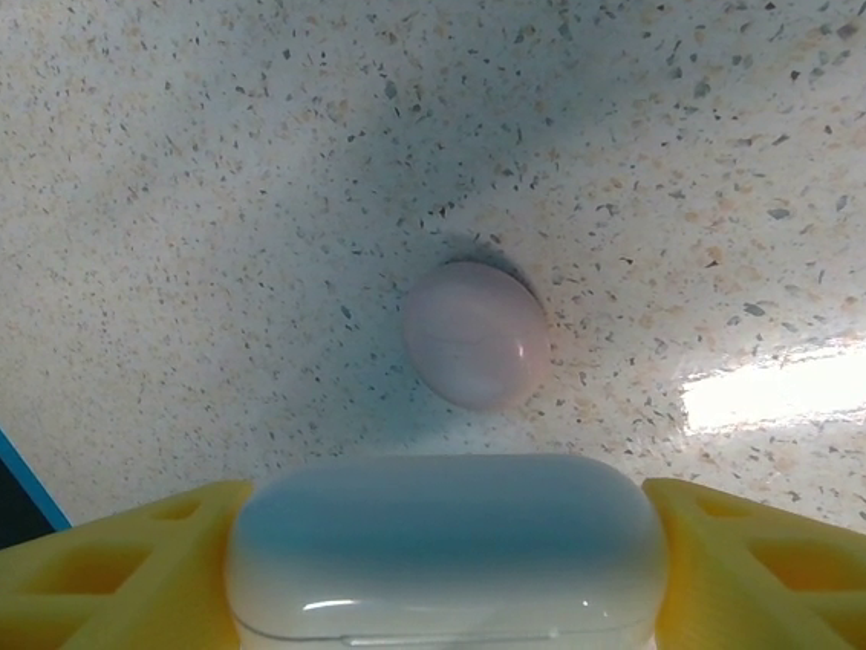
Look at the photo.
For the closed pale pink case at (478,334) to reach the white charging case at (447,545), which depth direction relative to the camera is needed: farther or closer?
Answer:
Closer
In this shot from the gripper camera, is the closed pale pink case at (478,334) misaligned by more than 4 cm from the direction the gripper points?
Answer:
No
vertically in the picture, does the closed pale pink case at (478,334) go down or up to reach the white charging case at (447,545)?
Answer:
Down
